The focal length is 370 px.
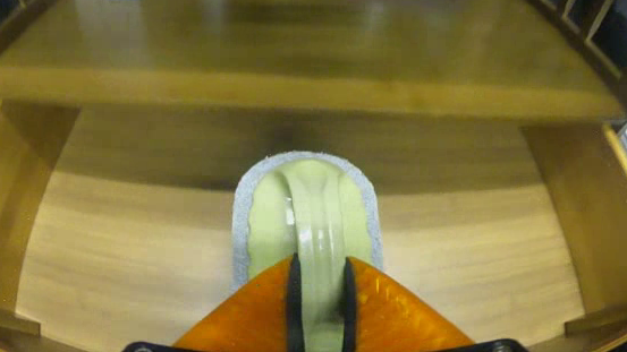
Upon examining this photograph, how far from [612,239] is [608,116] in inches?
4.70

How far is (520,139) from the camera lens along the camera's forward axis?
0.36 meters

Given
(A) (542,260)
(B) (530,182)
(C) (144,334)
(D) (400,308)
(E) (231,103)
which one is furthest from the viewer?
(B) (530,182)

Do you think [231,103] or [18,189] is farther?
[18,189]

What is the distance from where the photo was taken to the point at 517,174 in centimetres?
33.4

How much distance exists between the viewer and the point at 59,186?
11.16 inches

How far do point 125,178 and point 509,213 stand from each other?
1.134ft

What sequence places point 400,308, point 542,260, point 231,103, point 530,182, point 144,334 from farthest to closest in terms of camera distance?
point 530,182 → point 542,260 → point 144,334 → point 231,103 → point 400,308

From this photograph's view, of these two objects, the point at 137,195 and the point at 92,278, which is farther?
the point at 137,195

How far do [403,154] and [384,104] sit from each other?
0.13 meters

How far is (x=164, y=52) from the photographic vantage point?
0.23 meters

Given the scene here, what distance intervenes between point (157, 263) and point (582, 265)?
36.2cm

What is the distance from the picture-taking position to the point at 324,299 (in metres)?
0.15

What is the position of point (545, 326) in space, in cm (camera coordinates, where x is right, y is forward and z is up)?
(19.4, 25.0, -16.2)

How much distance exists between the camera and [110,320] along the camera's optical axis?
0.23m

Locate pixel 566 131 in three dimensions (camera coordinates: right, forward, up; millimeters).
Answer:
(239, 292, 36)

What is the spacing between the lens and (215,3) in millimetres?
269

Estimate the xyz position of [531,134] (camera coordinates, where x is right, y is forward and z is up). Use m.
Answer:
(0.232, 0.347, 0.042)

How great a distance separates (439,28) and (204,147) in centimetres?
23.7

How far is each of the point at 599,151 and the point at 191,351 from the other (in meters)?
0.33

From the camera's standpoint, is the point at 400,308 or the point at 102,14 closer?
the point at 400,308

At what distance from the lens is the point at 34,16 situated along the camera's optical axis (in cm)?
23.6

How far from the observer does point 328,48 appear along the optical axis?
0.798 ft
